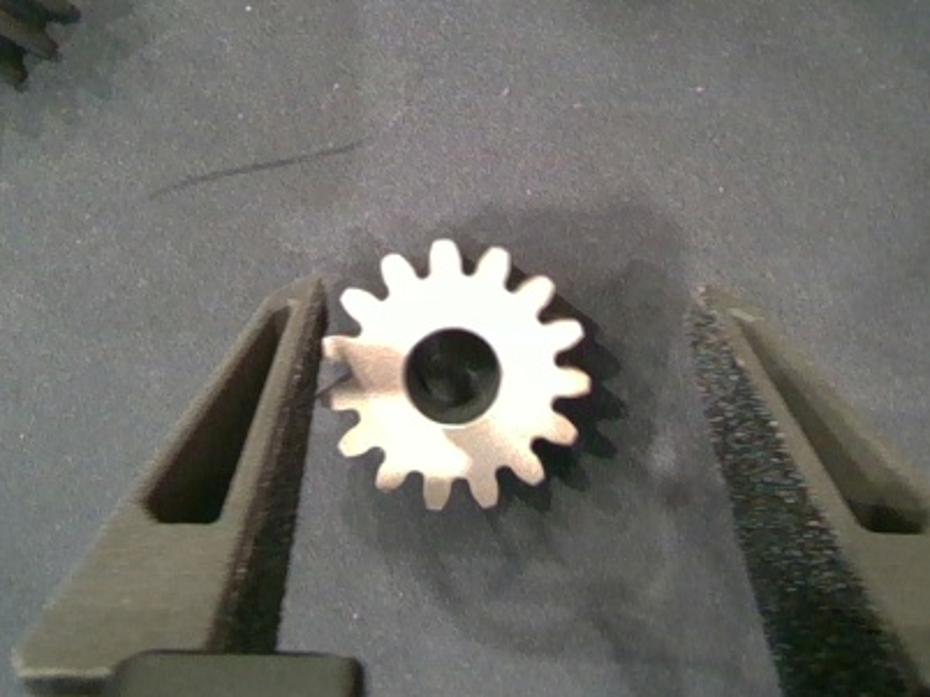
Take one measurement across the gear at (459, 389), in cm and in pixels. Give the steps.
Actual span ≈ 3.8 cm
Edges: (447, 241), (467, 485)
Apparent span = √((467 - 447)² + (485 - 241)²) = 245 px
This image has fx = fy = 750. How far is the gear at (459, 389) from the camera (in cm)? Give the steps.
Depth = focal length × actual span / apparent span = 750 × 3.8 / 245 = 11.6 cm
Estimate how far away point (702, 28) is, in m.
0.14
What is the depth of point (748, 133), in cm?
13.9
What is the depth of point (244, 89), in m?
0.14
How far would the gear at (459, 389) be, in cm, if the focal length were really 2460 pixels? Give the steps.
Depth = focal length × actual span / apparent span = 2460 × 3.8 / 245 = 38.2 cm
